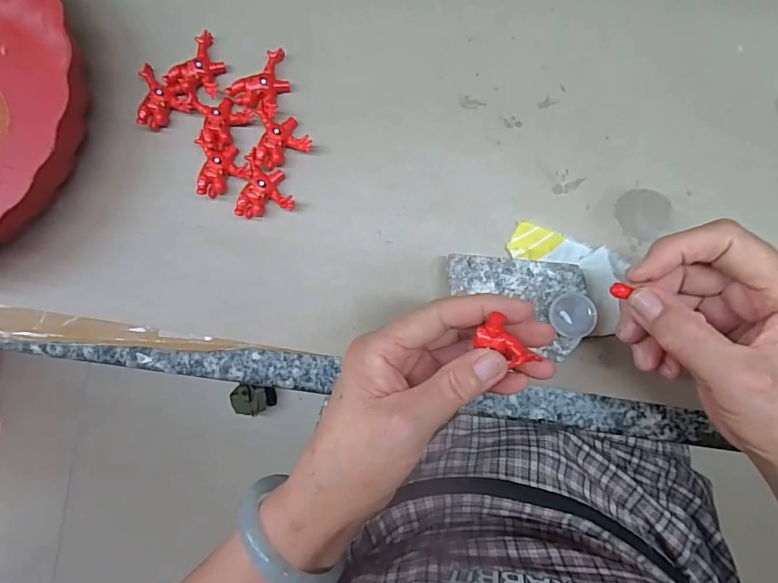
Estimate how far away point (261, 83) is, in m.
0.306
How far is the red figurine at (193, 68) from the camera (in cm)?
31.9
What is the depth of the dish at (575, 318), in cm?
26.8
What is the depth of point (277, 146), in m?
0.302
